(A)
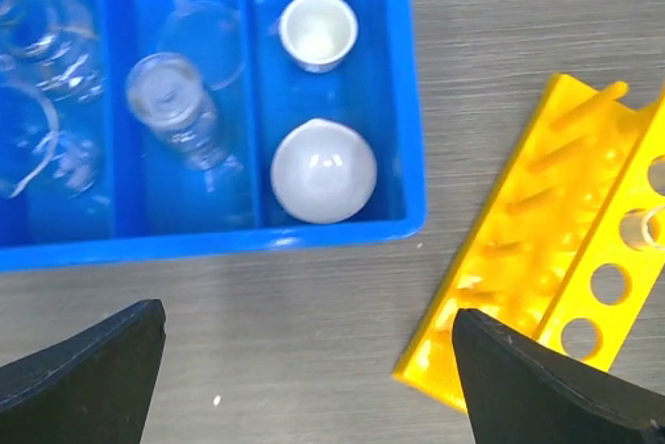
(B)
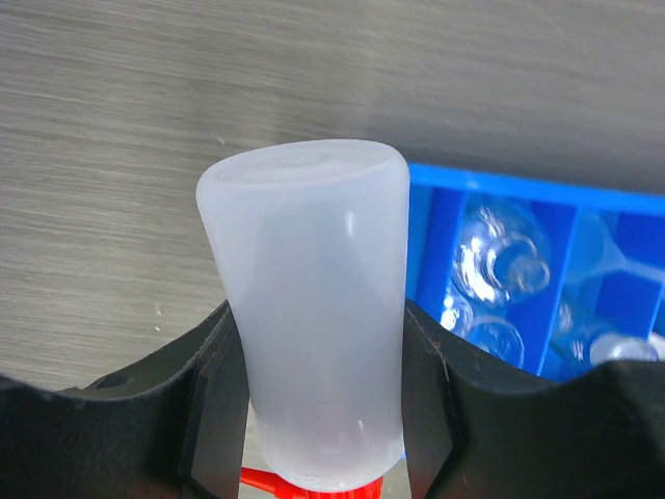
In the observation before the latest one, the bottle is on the left.
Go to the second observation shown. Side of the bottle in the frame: right.
